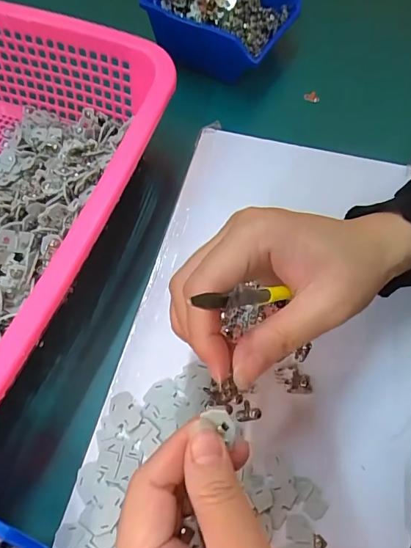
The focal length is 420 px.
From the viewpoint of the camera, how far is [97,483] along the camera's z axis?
259 millimetres

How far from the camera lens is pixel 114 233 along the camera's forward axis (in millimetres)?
360

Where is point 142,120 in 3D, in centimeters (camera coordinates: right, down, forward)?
(-5.1, -12.5, 34.6)

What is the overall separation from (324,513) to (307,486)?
17mm

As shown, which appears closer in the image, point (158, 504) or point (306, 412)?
point (158, 504)

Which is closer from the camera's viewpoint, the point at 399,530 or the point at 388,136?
the point at 399,530

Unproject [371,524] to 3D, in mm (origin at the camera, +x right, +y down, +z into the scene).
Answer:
(101, 152, 250)

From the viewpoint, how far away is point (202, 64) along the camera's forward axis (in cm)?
44.6

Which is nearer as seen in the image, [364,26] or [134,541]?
[134,541]

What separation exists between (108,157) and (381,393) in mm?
269

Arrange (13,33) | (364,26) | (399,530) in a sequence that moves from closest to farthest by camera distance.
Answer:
(399,530), (13,33), (364,26)

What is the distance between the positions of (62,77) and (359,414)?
0.376 m

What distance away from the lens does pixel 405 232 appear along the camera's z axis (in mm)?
234

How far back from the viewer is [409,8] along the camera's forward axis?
63.7cm

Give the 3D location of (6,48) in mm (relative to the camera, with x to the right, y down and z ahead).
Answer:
(-178, -202, 384)

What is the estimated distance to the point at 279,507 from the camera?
0.252 m

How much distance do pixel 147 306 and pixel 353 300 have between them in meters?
0.168

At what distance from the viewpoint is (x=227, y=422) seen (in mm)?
179

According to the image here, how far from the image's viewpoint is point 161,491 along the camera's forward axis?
164 mm

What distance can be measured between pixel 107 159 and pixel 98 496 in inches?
9.42

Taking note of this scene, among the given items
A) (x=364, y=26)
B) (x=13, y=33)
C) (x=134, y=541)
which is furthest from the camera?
(x=364, y=26)

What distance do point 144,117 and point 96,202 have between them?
9.1 centimetres

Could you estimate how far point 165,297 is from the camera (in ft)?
1.059
